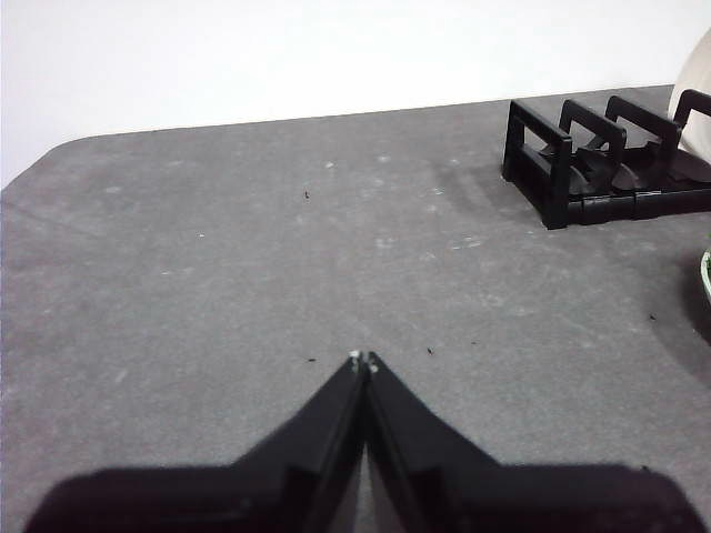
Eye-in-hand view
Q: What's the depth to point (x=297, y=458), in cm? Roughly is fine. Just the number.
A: 8
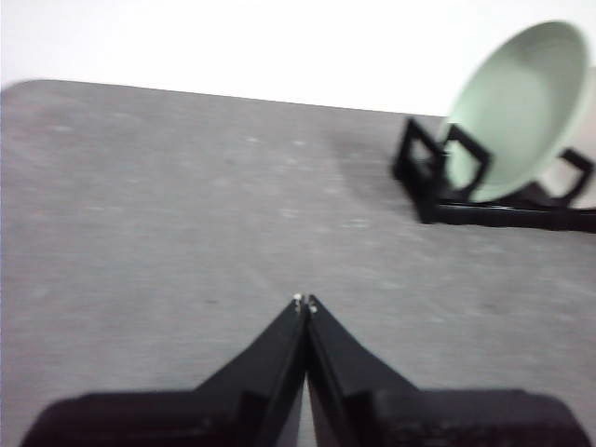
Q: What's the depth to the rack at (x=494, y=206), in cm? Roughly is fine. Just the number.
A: 46
